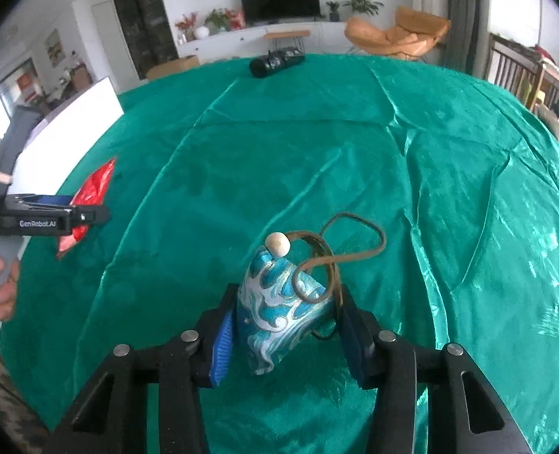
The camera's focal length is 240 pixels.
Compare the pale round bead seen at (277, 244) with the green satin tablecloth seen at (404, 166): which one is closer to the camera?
the pale round bead
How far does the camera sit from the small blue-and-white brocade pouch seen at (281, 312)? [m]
0.09 meters
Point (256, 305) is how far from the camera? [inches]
4 inches
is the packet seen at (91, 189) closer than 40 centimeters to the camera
yes
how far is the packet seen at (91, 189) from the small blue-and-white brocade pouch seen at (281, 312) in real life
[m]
0.23 meters
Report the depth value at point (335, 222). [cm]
15 centimeters
